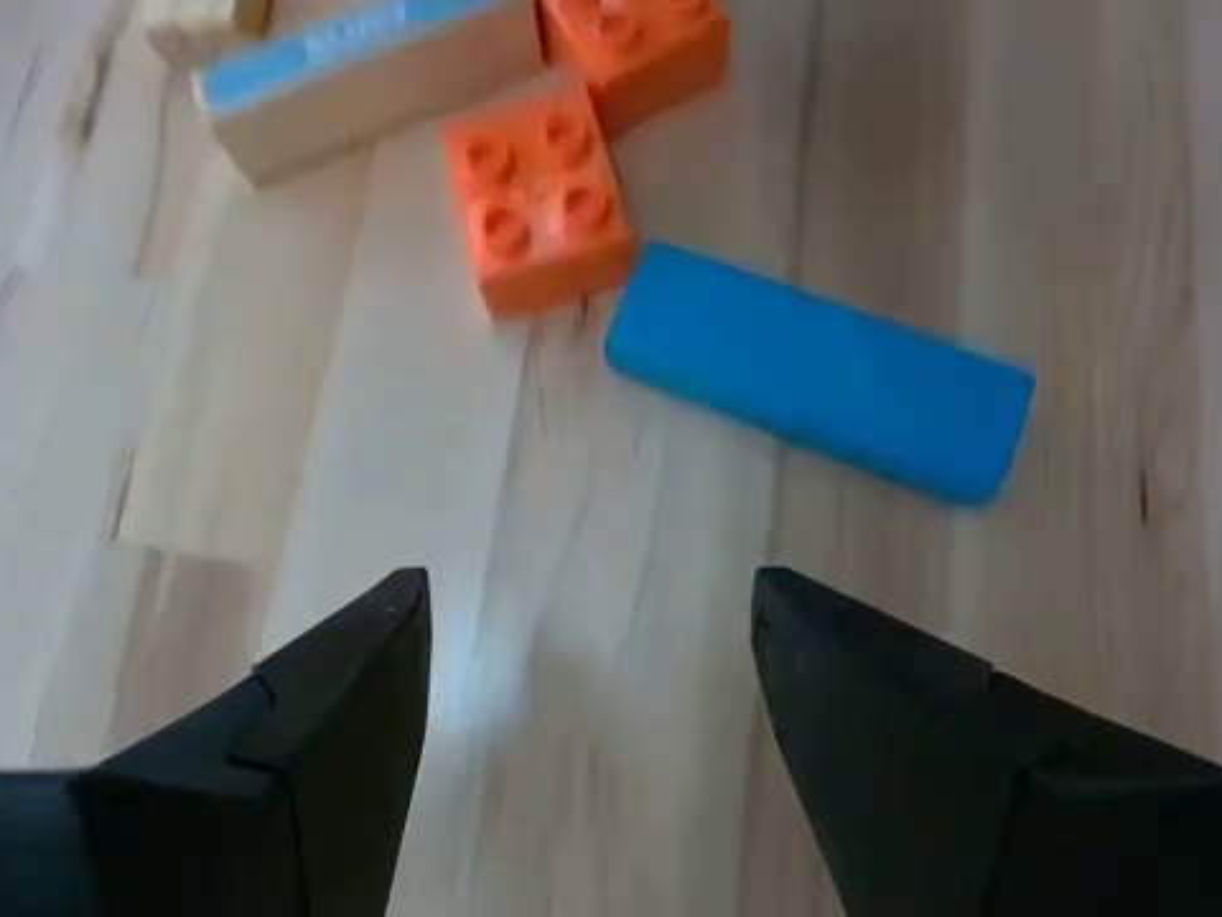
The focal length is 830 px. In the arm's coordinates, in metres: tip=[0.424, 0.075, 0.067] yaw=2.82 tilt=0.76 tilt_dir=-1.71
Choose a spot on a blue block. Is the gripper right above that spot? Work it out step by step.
Blue block: at (821, 403)
Spot straight below the gripper: (613, 670)
Error right in the image ≈ 0.040 m
Error up in the image ≈ 0.044 m
Image right, in the arm's axes = (cos(yaw), sin(yaw)) = (cos(2.82), sin(2.82)) = (-0.949, 0.316)
Image up, in the arm's axes = (-sin(yaw), cos(yaw)) = (-0.316, -0.949)
Move = error right × image right + error up × image up = 0.040 × (-0.949, 0.316) + 0.044 × (-0.316, -0.949) = (-0.052, -0.029) m
Target = tip + move = (0.424, 0.075) + (-0.052, -0.029) = (0.372, 0.046) m
Distance to move = √((-0.052)² + (-0.029)²) = 0.060 m
Lined up (within 0.02 m)? 0.060 ≥ 0.02, so no
